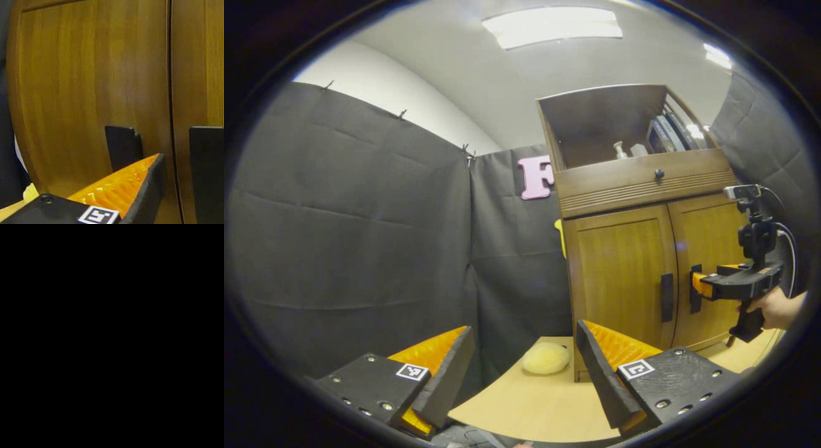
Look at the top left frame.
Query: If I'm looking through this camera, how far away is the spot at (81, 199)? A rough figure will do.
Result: 5 in
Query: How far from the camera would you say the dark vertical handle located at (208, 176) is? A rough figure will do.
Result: 7 in
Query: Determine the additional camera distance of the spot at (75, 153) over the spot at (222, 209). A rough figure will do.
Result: 4 in
